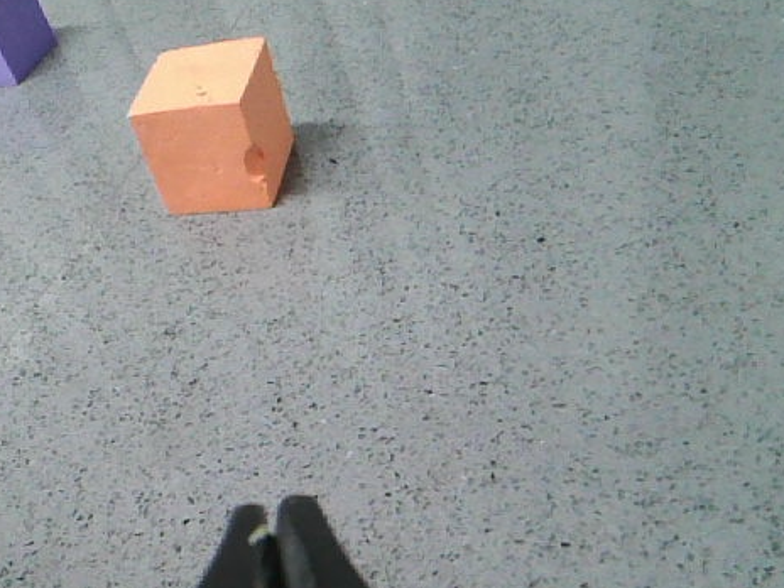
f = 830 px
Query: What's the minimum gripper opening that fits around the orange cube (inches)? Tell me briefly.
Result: roughly 3.2 inches
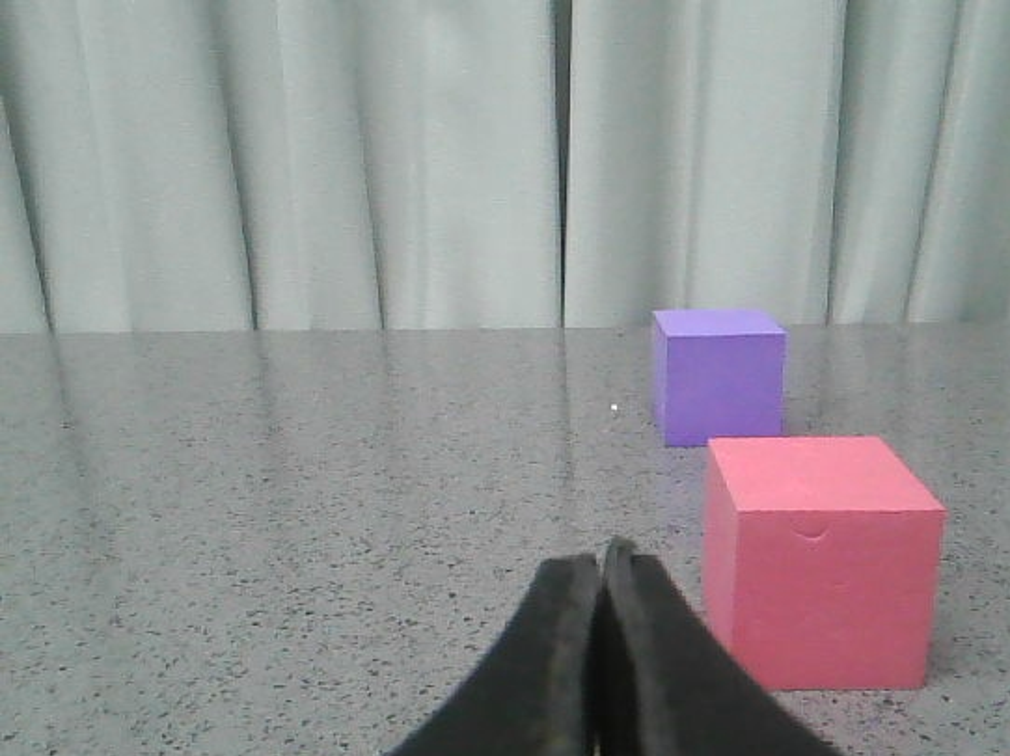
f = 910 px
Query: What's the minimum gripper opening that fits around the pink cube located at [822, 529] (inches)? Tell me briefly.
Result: roughly 3.0 inches
